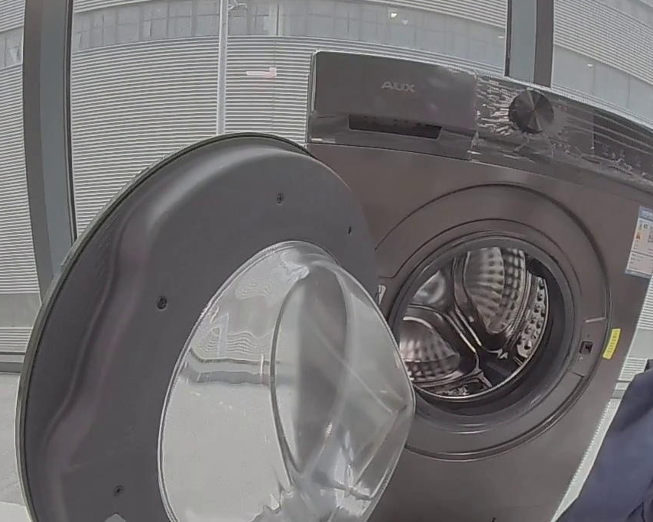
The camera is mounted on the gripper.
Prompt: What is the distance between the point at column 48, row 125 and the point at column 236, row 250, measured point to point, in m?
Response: 1.214m.

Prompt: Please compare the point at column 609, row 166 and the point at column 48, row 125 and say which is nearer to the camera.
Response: The point at column 609, row 166.

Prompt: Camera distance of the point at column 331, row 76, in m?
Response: 0.517m.

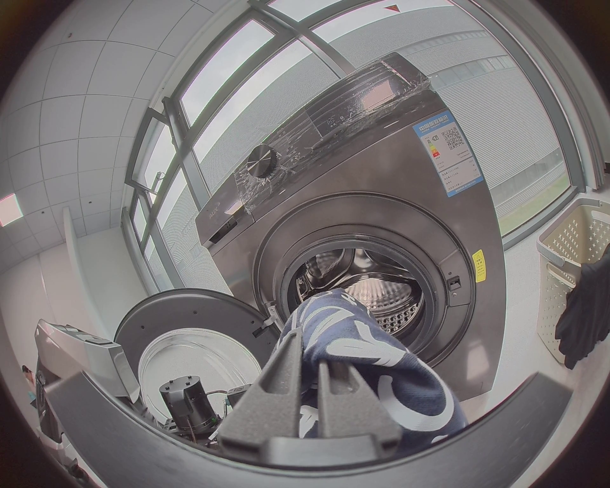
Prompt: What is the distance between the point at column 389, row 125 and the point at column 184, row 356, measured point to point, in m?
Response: 0.554m.

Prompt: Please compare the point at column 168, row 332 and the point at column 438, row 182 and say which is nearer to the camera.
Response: The point at column 438, row 182.

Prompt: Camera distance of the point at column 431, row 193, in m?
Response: 0.191m.

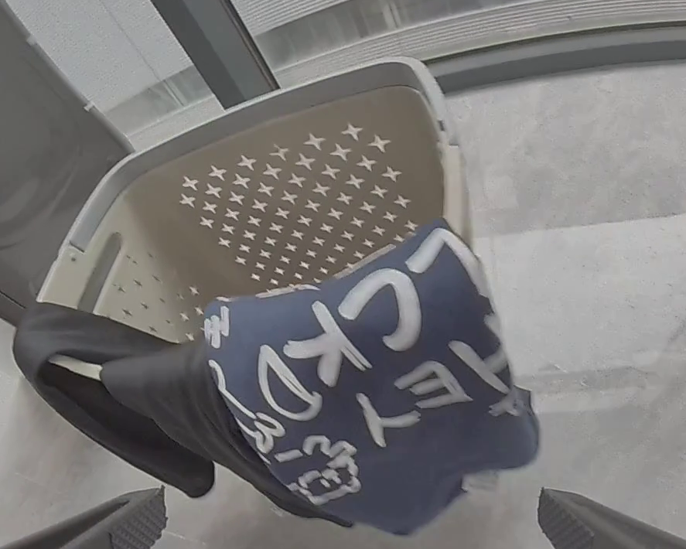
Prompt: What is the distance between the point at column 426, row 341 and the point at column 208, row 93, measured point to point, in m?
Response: 1.102m.

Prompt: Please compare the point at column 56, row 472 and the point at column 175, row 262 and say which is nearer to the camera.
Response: The point at column 175, row 262.

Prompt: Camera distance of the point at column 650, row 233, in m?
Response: 0.508m.

